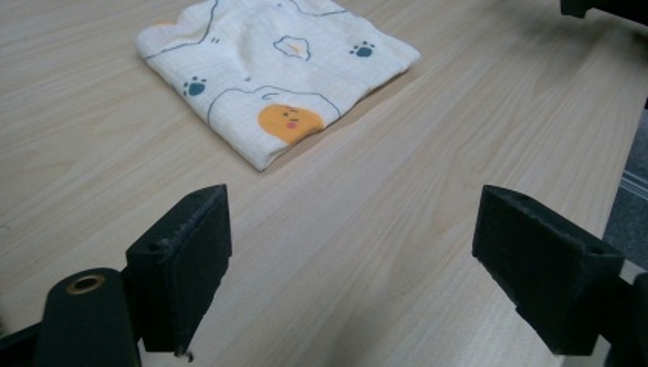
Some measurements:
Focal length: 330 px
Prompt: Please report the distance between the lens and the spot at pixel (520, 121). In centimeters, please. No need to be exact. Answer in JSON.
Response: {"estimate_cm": 22}

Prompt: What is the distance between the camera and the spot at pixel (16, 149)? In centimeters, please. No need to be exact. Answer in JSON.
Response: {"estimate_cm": 18}

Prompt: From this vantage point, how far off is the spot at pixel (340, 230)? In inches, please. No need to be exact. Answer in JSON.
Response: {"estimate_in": 6}

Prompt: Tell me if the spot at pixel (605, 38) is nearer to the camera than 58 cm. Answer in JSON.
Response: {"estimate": true}

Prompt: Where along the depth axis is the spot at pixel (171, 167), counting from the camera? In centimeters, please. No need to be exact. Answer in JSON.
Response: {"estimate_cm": 18}

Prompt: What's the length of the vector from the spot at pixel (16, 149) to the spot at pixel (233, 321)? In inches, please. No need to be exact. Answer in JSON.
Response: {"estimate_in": 6}

